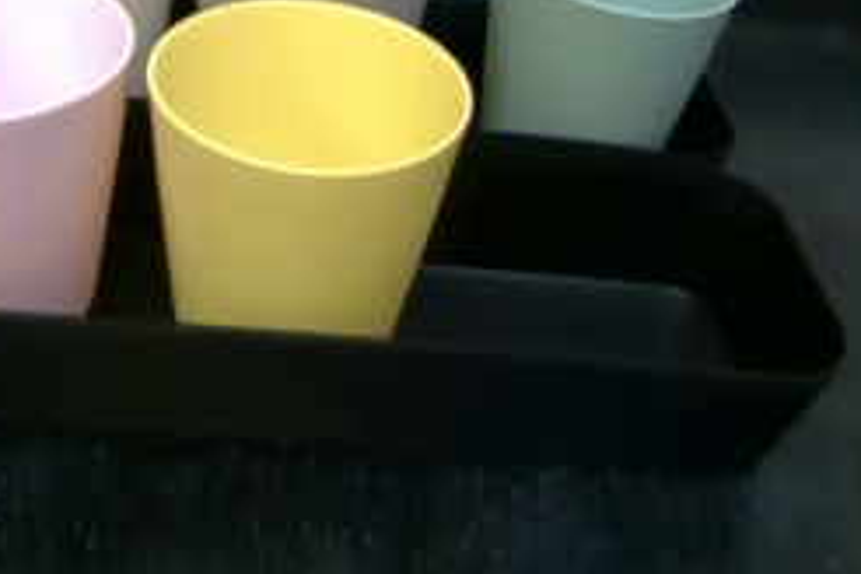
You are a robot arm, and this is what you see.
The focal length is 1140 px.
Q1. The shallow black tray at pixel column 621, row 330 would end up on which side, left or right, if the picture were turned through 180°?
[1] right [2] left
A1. [2]

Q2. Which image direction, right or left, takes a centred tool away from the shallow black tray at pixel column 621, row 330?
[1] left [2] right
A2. [1]

